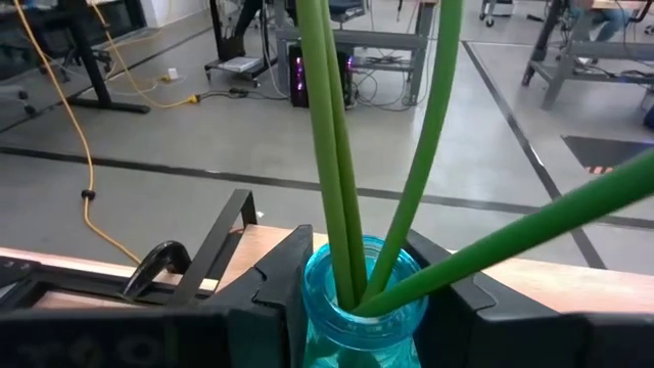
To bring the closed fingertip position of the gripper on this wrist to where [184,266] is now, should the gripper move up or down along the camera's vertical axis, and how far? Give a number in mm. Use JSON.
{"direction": "down", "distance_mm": 75}

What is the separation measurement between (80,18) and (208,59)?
1.464m

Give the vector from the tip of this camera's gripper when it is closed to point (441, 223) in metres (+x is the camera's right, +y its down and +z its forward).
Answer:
(0.573, 0.171, 1.600)

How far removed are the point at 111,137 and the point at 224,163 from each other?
0.962 metres

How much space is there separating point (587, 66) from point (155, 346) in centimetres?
358.0

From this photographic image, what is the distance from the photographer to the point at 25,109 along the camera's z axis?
2682 mm

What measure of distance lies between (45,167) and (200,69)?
186.5 centimetres

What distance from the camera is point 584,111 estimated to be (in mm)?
2756

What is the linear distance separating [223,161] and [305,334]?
221.1cm

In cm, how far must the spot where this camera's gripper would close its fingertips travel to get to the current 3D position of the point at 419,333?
3.4

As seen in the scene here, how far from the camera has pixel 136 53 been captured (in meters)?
3.850

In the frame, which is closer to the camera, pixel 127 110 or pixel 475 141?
pixel 475 141

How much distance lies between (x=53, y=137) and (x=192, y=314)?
10.242 feet

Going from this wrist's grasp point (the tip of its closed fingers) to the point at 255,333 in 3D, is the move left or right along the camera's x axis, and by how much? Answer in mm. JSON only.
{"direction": "left", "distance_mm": 21}

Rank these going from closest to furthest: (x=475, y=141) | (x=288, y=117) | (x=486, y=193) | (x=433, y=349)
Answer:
(x=433, y=349), (x=486, y=193), (x=475, y=141), (x=288, y=117)

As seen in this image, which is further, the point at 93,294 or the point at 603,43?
the point at 603,43

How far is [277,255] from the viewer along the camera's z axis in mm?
82

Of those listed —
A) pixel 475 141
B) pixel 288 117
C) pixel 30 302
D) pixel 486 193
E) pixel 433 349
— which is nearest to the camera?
pixel 433 349

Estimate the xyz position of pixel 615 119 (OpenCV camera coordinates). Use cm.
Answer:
(232.9, -54.8, 266.0)

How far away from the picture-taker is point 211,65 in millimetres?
3309

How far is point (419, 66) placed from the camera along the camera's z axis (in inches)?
100.26

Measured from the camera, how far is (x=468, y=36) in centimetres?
423.5

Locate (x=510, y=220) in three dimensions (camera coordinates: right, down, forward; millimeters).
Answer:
(957, 178, 1738)

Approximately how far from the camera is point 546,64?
9.420ft

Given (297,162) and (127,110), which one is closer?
(297,162)

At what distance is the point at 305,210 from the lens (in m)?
1.820

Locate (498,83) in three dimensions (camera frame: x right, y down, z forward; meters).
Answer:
(1.653, -1.010, 3.215)
